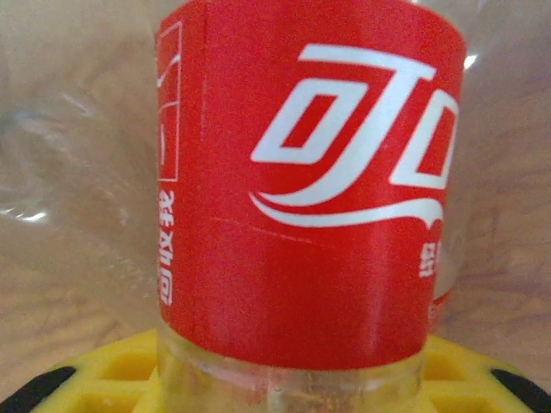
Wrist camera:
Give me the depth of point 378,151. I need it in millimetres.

54

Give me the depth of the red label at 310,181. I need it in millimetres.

53

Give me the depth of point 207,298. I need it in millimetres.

60

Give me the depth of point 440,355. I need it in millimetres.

75

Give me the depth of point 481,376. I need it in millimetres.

67

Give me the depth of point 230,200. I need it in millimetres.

56

